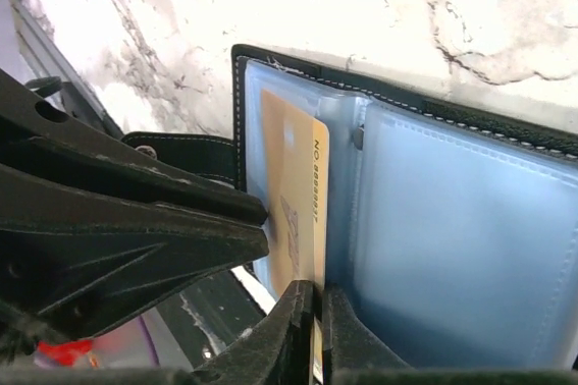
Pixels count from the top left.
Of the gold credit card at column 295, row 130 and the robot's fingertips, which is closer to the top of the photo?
The gold credit card at column 295, row 130.
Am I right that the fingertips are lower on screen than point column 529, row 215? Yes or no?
Yes.
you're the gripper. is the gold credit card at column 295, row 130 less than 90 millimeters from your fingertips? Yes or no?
Yes.
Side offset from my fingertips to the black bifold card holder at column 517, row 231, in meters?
Right 0.044 meters.
